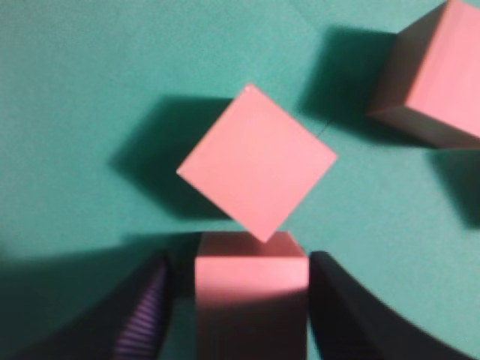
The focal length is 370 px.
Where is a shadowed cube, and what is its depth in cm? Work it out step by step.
Position in the image: (257, 161)
Edge pixels: (212, 127), (300, 200)
Size in pixels = sqrt((300 - 212)^2 + (200 - 127)^2) = 114 px
Real size ≈ 3.1 cm
Depth = focal length * real size / size in pixels = 370 * 3.1 / 114 = 10.1 cm
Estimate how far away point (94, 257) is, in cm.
12.7
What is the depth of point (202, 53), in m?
0.127
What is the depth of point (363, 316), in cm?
8.0
